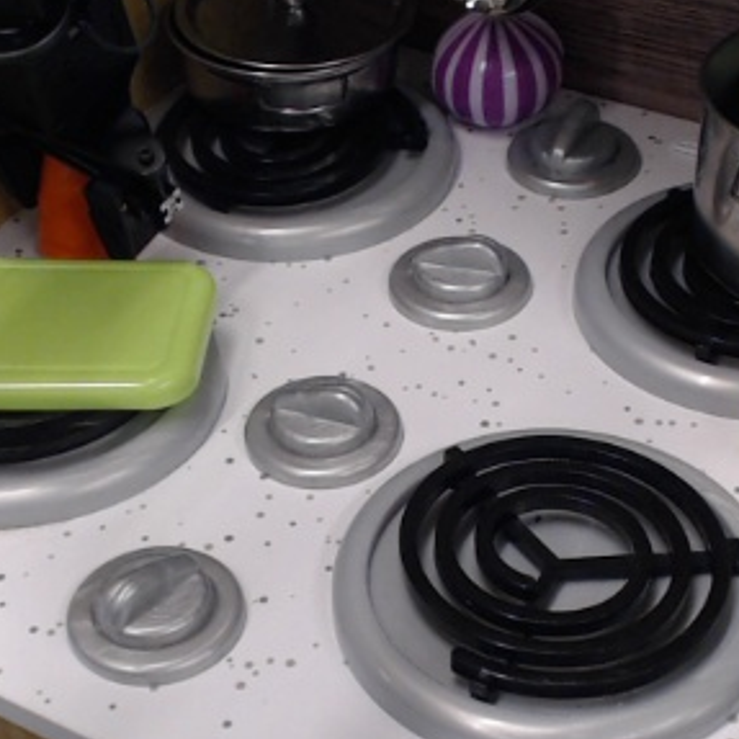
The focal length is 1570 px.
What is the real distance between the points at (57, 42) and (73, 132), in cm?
3.3
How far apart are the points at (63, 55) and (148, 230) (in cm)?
8.3
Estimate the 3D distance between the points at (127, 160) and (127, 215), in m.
0.027
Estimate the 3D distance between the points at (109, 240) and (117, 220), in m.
0.020
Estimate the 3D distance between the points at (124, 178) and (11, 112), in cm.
4.4
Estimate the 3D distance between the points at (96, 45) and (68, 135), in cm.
3.1
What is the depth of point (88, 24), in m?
0.515
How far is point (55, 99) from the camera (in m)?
0.520
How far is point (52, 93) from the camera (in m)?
0.518
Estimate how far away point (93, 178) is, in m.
0.544
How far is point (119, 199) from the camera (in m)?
0.539
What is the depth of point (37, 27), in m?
0.492
